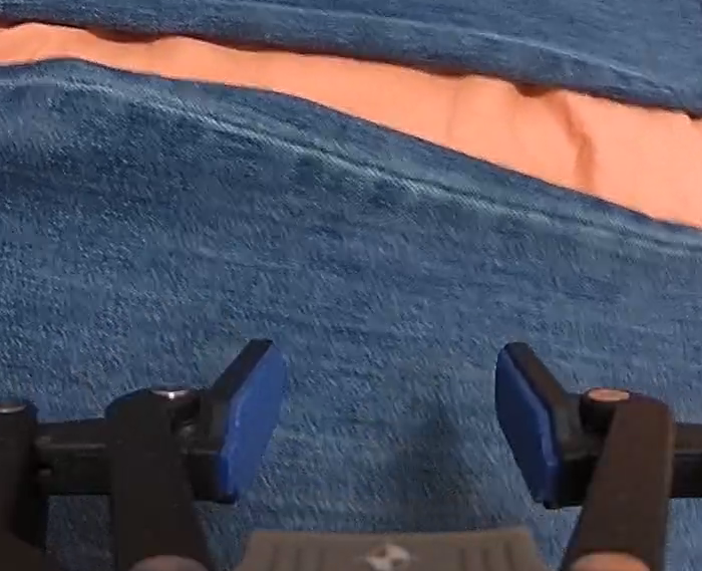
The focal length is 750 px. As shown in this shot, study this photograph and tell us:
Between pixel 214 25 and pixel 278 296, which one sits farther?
pixel 214 25

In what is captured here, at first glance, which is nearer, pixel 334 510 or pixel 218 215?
pixel 334 510

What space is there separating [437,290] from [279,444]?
70mm

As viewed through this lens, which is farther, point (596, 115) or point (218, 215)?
point (596, 115)

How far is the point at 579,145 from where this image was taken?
0.281 m

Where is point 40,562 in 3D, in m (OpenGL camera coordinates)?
(-0.028, -0.026, -0.060)

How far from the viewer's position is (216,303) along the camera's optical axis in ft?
0.676

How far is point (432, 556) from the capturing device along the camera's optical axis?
0.061 metres

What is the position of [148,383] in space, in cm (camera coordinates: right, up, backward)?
(-5.3, -2.7, -19.0)

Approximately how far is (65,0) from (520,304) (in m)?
0.188

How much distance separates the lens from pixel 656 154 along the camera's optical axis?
29.2cm

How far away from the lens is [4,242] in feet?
0.638

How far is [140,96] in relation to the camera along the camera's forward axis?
8.12 inches

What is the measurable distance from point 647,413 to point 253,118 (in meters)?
0.158

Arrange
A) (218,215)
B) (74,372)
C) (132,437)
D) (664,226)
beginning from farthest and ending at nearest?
(664,226), (218,215), (74,372), (132,437)

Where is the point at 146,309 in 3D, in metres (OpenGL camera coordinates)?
(-0.056, -0.007, -0.199)

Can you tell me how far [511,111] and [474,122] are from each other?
0.020 meters

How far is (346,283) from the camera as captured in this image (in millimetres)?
221

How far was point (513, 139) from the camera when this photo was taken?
27.1 cm

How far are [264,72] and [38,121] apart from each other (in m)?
0.085

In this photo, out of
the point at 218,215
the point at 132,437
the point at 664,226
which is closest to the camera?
the point at 132,437

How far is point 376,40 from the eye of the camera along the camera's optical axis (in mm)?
265

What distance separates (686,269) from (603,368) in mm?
60
